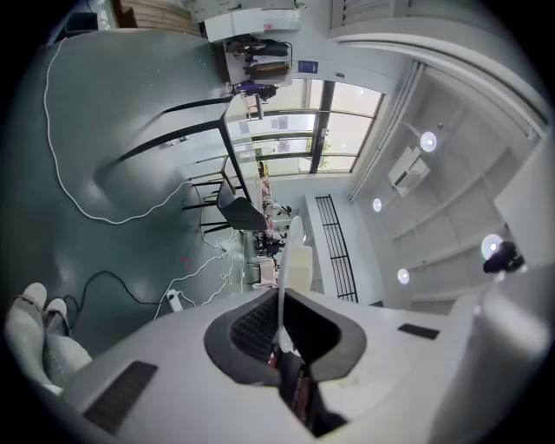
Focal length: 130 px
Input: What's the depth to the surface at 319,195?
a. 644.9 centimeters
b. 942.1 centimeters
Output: a
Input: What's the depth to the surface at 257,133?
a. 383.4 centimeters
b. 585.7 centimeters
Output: a
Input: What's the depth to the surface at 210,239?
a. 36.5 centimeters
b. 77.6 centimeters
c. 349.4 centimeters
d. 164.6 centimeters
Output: d
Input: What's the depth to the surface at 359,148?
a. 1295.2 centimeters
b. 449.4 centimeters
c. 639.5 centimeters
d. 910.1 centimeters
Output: b
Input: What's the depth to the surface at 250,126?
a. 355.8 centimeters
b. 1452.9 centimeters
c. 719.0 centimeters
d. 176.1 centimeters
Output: a
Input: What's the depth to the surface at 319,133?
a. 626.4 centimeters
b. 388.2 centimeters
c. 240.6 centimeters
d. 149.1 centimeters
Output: b
